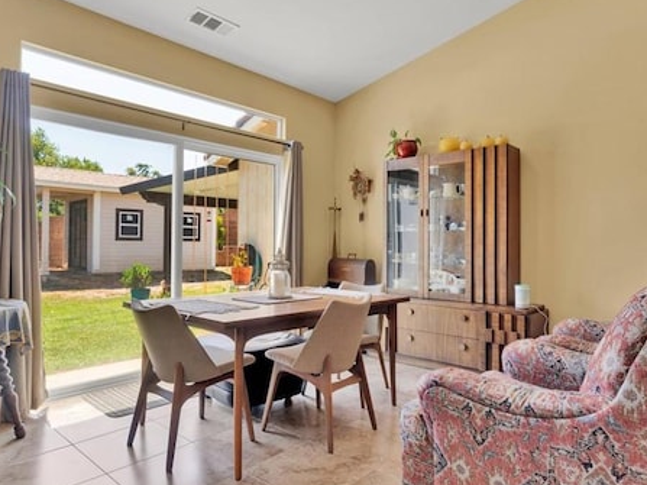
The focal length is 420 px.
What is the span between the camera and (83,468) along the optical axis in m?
2.06

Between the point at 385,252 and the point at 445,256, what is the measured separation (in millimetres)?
621

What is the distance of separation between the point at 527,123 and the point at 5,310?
403 centimetres

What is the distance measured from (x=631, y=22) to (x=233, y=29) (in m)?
3.05

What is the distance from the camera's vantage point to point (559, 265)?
3455mm

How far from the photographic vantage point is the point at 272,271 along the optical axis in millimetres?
2790

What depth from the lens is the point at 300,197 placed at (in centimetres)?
451

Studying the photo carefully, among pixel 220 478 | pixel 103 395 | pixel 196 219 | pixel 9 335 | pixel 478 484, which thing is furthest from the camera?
pixel 196 219

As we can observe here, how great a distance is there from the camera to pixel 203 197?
391cm

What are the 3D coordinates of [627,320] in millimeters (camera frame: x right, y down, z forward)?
(876, 227, 1195)

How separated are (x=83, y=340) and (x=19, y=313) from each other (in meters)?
1.12

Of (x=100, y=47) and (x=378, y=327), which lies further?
(x=378, y=327)

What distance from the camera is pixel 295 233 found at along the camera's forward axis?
443 centimetres

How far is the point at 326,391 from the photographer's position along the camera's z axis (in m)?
2.27

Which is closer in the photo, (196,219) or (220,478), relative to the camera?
(220,478)

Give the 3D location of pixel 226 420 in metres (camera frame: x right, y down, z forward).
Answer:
(-0.63, 1.16, 2.66)

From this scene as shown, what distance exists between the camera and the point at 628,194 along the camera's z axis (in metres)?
3.12

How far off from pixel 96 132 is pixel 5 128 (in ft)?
2.23

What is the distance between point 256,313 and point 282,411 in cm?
101

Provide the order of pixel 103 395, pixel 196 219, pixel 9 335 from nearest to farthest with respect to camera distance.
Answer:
pixel 9 335
pixel 103 395
pixel 196 219

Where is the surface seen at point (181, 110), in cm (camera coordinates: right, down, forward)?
(-127, -117, 375)

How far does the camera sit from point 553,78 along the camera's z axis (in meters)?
3.49

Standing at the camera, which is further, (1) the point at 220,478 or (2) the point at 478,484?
(1) the point at 220,478
